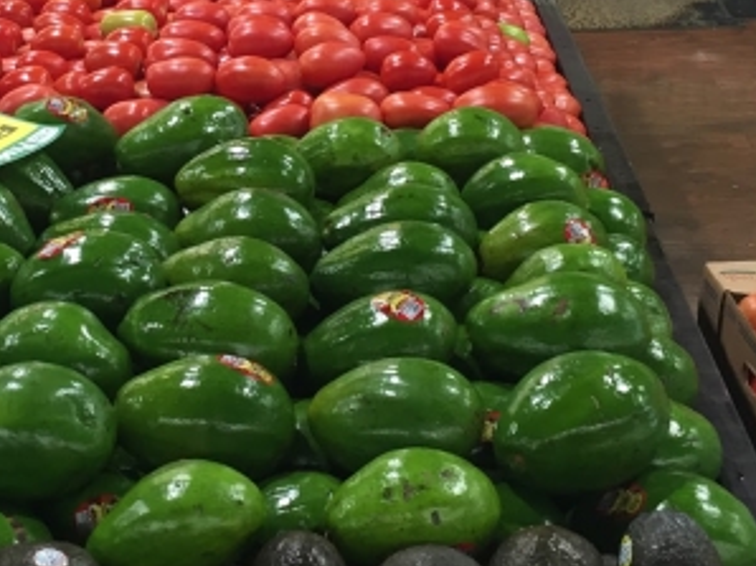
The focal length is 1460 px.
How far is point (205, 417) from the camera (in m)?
1.49
